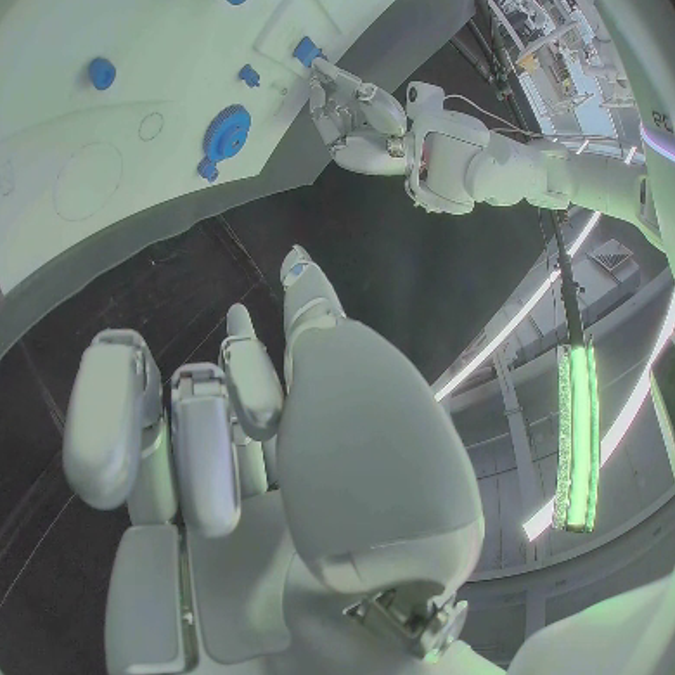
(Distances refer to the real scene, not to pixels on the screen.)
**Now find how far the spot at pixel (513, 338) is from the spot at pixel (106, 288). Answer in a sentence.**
The real-world distance between the spot at pixel (106, 288) and the spot at pixel (513, 338) is approximately 161.8 in.

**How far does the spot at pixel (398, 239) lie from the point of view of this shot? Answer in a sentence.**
The spot at pixel (398, 239) lies at roughly 41.1 in from the camera.

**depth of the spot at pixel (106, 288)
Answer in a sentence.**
Seen from the camera, the spot at pixel (106, 288) lies at a depth of 18.1 in.

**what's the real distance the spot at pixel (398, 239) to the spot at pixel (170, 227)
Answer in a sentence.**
The 3D distance between the spot at pixel (398, 239) and the spot at pixel (170, 227) comes to 38.1 in.

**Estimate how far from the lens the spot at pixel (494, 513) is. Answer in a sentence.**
The camera sees the spot at pixel (494, 513) at a depth of 81.8 in.

